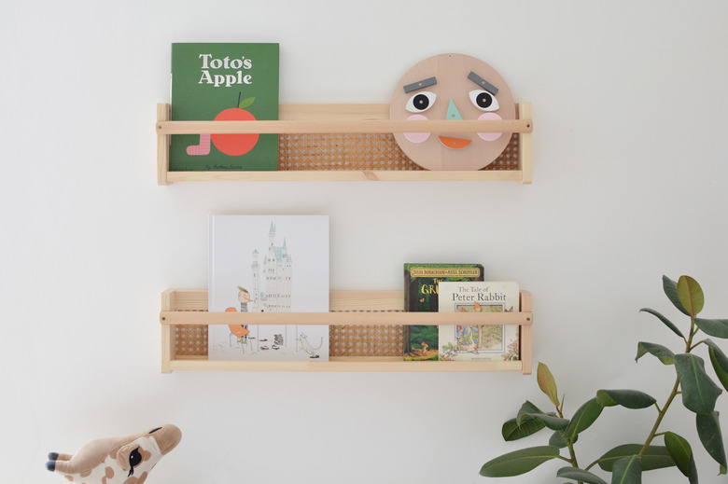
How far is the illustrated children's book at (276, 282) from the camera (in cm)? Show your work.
Edge pixels: (268, 215), (268, 360)
Physical size ~ 35.3 cm
Apparent size = 360 - 215 = 145 px
Focal length ~ 550 px
Depth = focal length * physical size / apparent size = 550 * 35.3 / 145 = 133.9 cm
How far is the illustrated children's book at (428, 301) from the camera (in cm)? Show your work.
Edge pixels: (436, 263), (436, 360)
Physical size ~ 23.3 cm
Apparent size = 360 - 263 = 97 px
Depth = focal length * physical size / apparent size = 550 * 23.3 / 97 = 132.1 cm
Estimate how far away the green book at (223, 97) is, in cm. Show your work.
Edge pixels: (223, 42), (223, 171)
Physical size ~ 31.1 cm
Apparent size = 171 - 42 = 129 px
Depth = focal length * physical size / apparent size = 550 * 31.1 / 129 = 132.6 cm
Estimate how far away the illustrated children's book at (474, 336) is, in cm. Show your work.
Edge pixels: (438, 328), (519, 328)
Physical size ~ 19.3 cm
Apparent size = 519 - 438 = 81 px
Depth = focal length * physical size / apparent size = 550 * 19.3 / 81 = 131.0 cm
